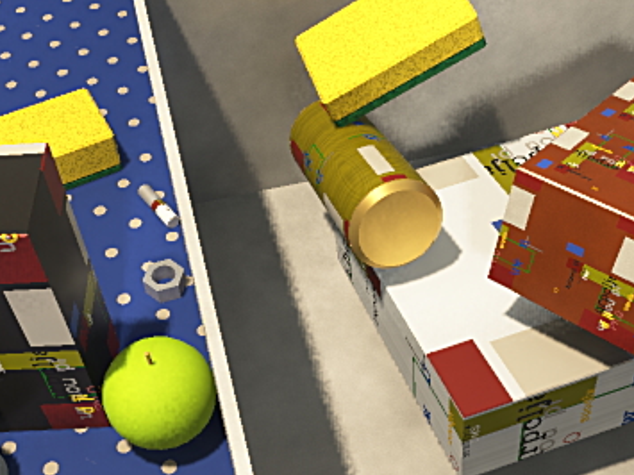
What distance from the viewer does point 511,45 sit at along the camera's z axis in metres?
0.601

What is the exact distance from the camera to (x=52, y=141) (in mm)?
629

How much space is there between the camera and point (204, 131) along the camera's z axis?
0.583 meters

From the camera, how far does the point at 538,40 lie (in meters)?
0.604

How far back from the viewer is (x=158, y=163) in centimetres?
66.5

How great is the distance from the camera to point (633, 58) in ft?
2.099

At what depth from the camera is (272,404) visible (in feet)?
1.669

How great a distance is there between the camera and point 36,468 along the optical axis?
0.483m

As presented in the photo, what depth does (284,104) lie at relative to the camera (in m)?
0.585
